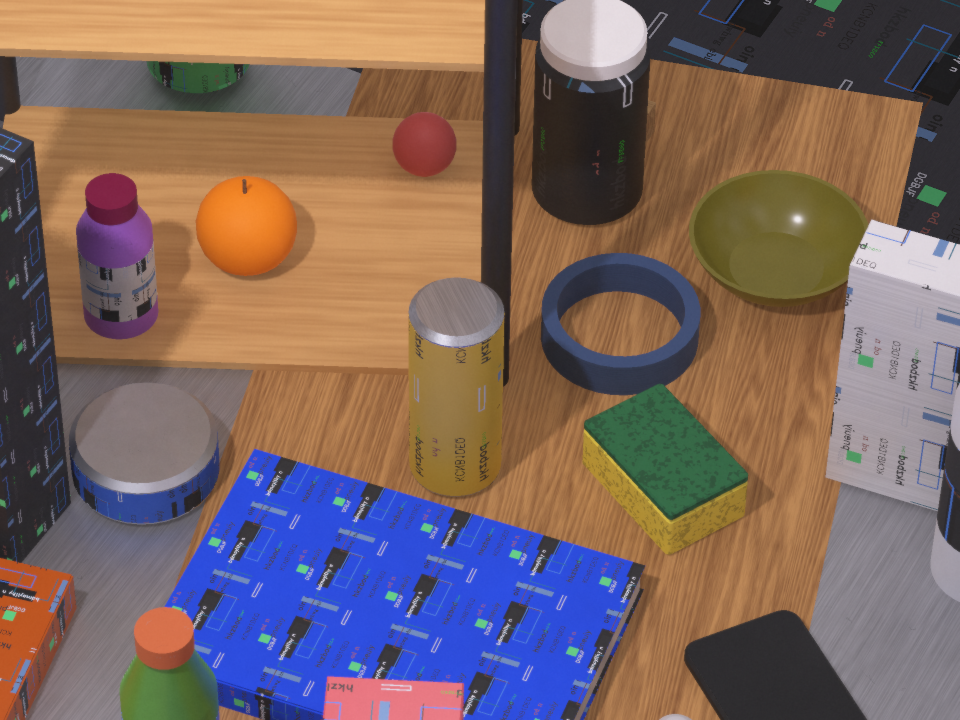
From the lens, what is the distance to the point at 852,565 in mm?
2182

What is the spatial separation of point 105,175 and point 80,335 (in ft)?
0.355

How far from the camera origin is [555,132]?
7.581 ft

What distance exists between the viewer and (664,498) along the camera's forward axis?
2166 millimetres

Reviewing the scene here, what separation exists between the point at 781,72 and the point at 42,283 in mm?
1629

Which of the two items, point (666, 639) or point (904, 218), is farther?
point (904, 218)

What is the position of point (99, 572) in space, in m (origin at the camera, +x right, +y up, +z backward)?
(-0.215, -0.120, -2.173)

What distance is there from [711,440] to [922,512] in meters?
0.130

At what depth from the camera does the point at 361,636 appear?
2.115 m

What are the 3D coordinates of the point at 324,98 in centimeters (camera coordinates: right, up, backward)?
(-9.8, 16.6, -244.1)

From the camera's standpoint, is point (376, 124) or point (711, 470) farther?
point (376, 124)

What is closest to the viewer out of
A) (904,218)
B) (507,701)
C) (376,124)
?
(507,701)

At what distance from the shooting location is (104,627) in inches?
84.50

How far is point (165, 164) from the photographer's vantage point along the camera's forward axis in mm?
2390

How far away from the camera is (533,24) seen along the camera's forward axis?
143.27 inches

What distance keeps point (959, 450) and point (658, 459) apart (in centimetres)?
18.6

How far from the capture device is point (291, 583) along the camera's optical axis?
2.140 metres
